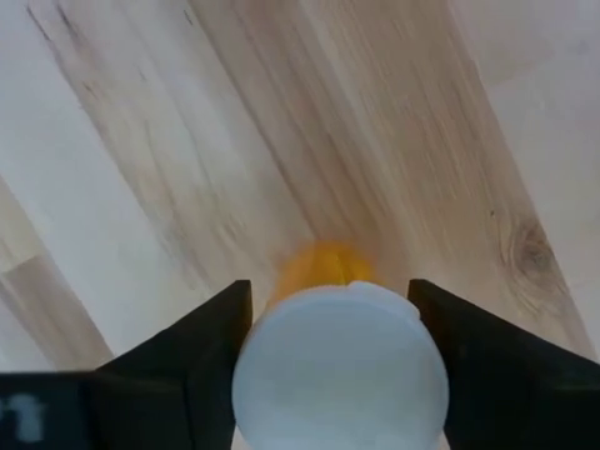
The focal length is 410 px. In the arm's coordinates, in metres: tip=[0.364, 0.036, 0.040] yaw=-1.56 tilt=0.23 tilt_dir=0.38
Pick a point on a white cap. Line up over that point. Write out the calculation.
White cap: at (339, 369)
Spot straight below the gripper: (335, 300)
Offset right in the image ≈ 0.000 m
Offset up in the image ≈ -0.005 m
Image right, in the arm's axes = (cos(yaw), sin(yaw)) = (cos(-1.56), sin(-1.56)) = (0.011, -1.000)
Image up, in the arm's axes = (-sin(yaw), cos(yaw)) = (1.000, 0.011)
Move = offset right × image right + offset up × image up = 0.000 × (0.011, -1.000) + (-0.005) × (1.000, 0.011) = (-0.005, 0.000) m
Target = tip + move = (0.364, 0.036) + (-0.005, 0.000) = (0.359, 0.036) m
Distance to move = √((-0.005)² + 0.000²) = 0.005 m
Already lined up (within 0.02 m)? 0.005 < 0.02, so yes
